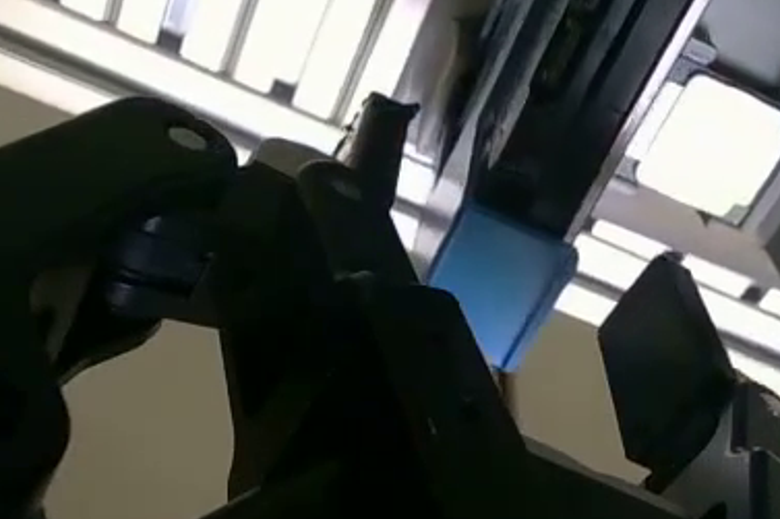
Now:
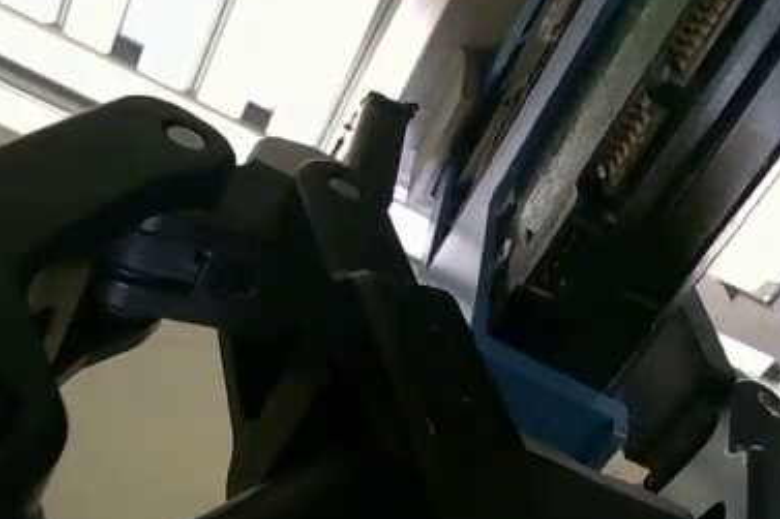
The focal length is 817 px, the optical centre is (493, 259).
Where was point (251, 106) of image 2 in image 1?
[277, 82]
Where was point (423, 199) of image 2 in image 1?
[429, 145]
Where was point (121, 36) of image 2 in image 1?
[163, 28]
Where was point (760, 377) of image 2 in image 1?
[738, 299]
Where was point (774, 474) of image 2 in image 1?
on the gripper
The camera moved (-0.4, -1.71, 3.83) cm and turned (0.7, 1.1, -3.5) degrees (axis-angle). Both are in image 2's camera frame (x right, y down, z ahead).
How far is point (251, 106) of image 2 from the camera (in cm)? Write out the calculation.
Match in image 1: (277, 82)
Lens distortion: small
Corrected for the turn = (277, 82) rotated by (-0.7, -1.1, 3.5) degrees = (272, 78)
Parallax in y = 78 - 106 = -28 px
Pixels from centre = 78 - 259 = -181 px
Depth = (focal length * move down - pixels from centre * move ahead) / parallax = (817 * (-1.71) - (-181) * 3.83) / (-28) = (-1397.07 - (-693.23)) / (-28) = -703.84 / (-28) = 25.1 cm
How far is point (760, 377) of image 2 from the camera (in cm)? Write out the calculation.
Match in image 1: (738, 299)
Lens distortion: small
Corrected for the turn = (738, 299) rotated by (-0.7, -1.1, 3.5) degrees = (718, 323)
Parallax in y = 323 - 377 = -54 px
Pixels from centre = 323 - 259 = 64 px
Depth = (focal length * move down - pixels from centre * move ahead) / parallax = (817 * (-1.71) - 64 * 3.83) / (-54) = (-1397.07 - 245.12) / (-54) = -1642.19 / (-54) = 30.4 cm
